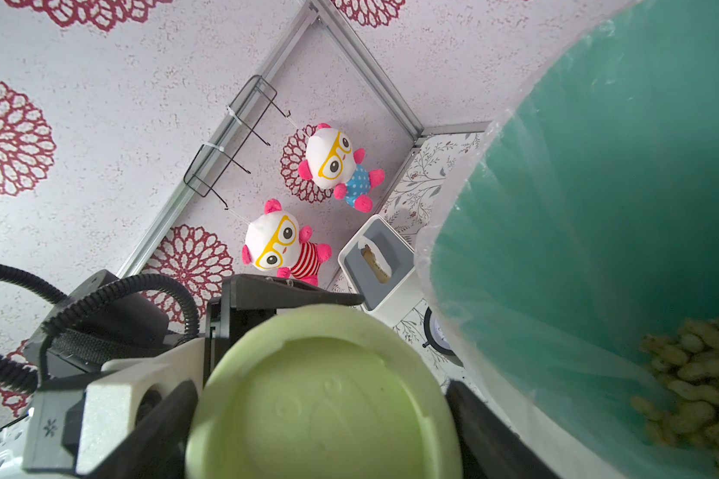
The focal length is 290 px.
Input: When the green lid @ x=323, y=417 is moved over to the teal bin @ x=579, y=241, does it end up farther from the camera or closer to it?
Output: farther
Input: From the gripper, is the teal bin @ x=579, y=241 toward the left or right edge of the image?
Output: right
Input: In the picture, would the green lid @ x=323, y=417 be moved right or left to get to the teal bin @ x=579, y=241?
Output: right
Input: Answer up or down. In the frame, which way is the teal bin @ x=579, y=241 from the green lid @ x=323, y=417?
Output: up
